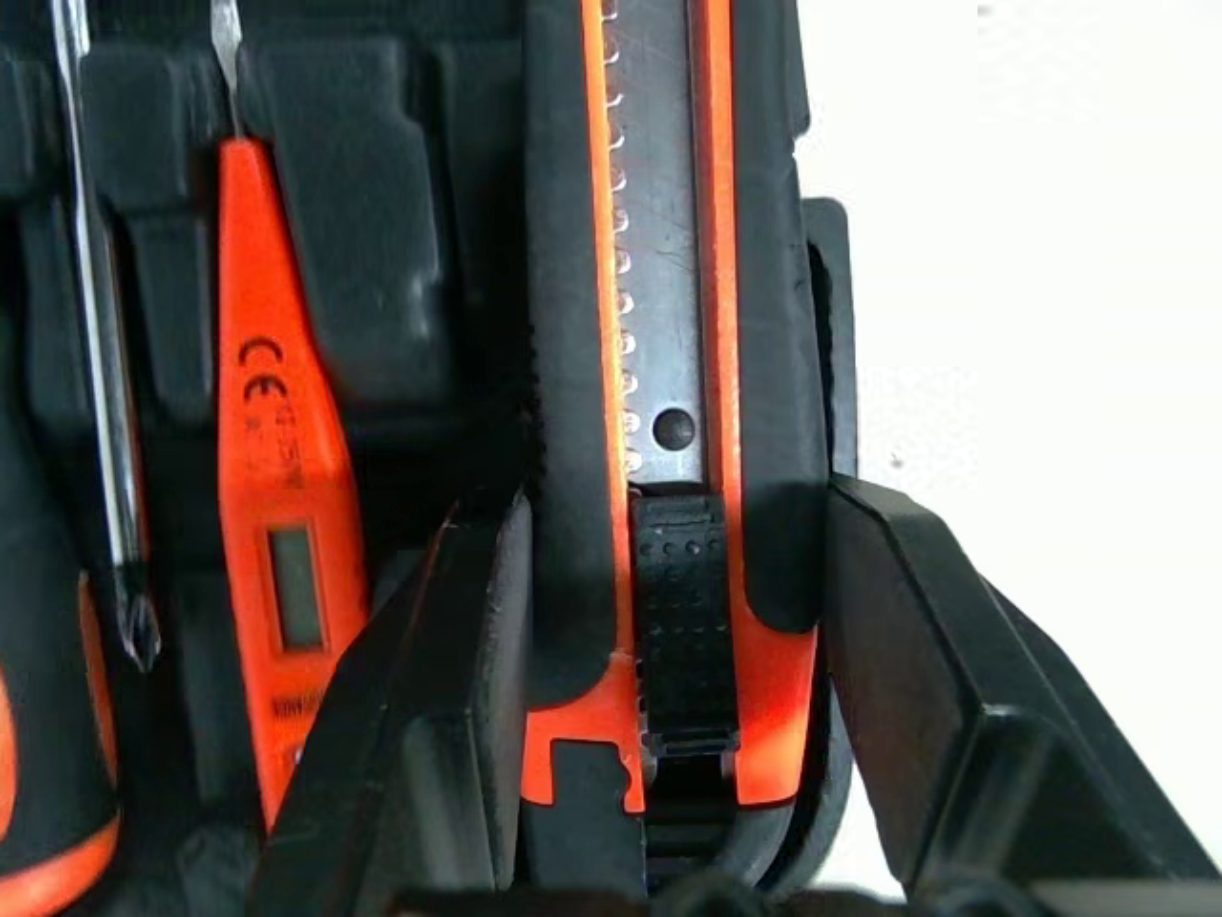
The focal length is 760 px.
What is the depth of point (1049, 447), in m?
0.14
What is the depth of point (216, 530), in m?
0.10
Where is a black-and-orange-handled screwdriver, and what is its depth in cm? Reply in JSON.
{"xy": [291, 514], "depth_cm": 10.0}
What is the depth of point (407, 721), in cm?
6.1
